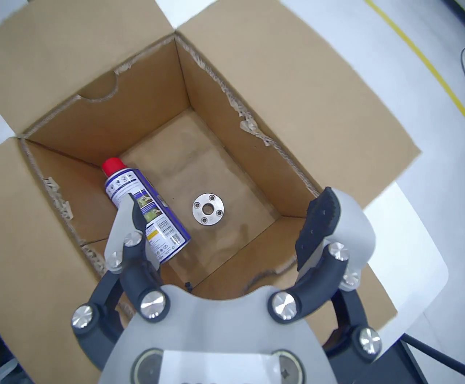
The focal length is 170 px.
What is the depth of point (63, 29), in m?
0.175
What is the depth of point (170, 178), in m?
0.332
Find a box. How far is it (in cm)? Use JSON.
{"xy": [241, 106], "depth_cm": 20.0}
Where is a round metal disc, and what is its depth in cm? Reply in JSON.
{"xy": [207, 207], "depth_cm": 31.2}
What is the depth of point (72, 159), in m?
0.256
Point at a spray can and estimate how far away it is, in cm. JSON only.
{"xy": [167, 236], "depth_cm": 25.6}
